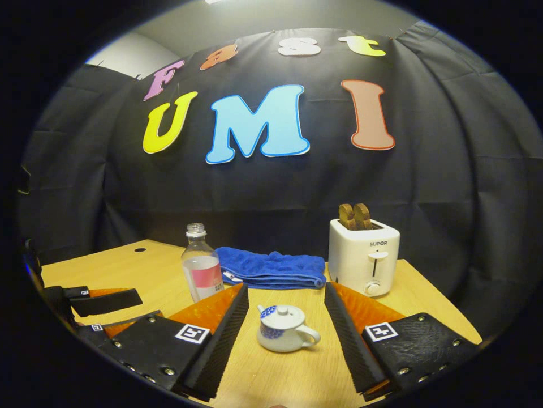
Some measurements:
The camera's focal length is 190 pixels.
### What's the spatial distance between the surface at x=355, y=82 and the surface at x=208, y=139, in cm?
58.6 centimeters

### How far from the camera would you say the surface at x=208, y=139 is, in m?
0.588 meters

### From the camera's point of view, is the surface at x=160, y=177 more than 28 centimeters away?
yes

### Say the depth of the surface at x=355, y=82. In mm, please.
460 millimeters

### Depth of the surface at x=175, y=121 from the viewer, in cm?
59.3 centimeters

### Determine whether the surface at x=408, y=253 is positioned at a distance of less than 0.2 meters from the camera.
no

